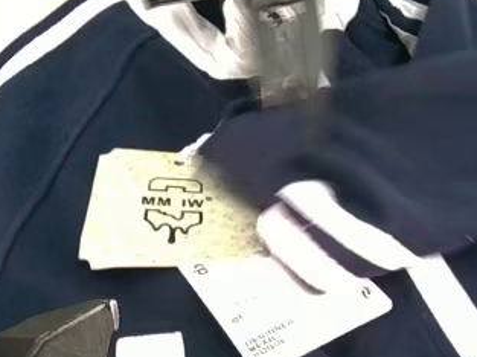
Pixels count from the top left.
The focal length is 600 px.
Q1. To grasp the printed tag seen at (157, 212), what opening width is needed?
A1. Around 2.4 inches.

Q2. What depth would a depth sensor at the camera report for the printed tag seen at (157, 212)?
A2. Around 9.5 inches.

